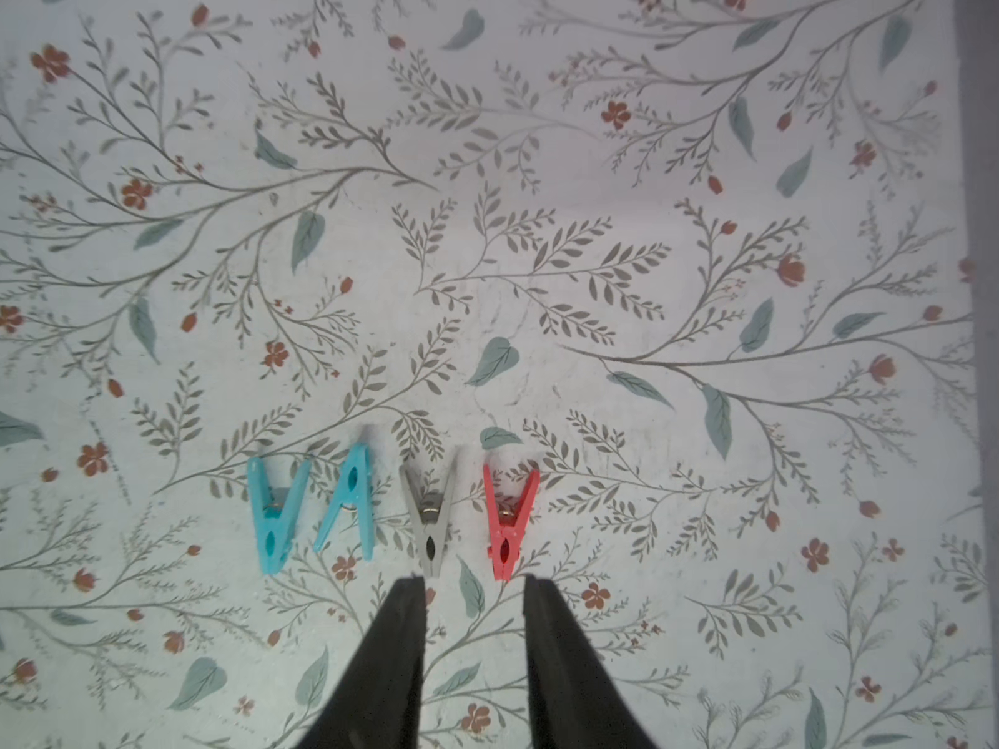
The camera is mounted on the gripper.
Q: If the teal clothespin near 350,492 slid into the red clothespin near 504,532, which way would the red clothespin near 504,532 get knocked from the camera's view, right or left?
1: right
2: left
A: 1
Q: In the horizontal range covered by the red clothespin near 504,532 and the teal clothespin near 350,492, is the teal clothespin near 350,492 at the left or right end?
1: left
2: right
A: 1
